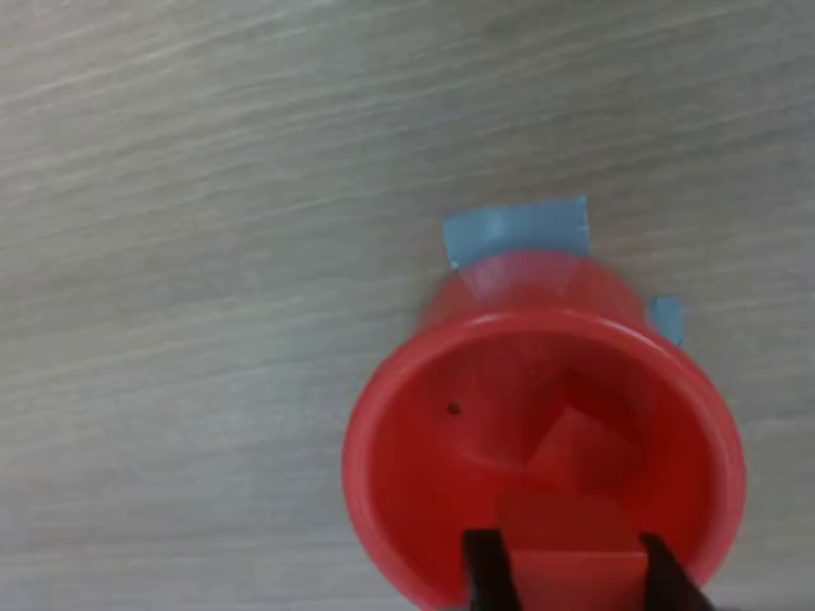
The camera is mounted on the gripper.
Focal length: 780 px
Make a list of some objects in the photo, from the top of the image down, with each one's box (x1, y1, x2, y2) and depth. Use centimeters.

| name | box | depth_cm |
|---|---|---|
| blue tape | [443, 196, 590, 269] | 24.3 |
| red cup | [343, 251, 745, 608] | 24.9 |
| blue tape | [647, 297, 685, 348] | 24.3 |

